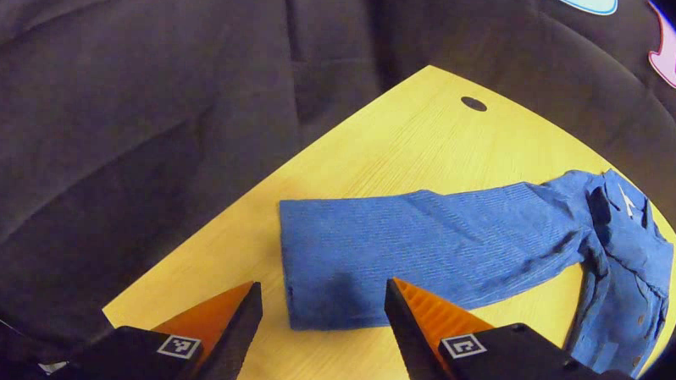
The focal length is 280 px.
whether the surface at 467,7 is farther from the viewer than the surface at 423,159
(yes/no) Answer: yes
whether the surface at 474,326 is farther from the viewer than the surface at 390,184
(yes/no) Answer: no
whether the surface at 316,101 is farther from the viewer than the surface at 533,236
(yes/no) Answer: yes
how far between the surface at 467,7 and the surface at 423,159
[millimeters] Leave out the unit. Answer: 440
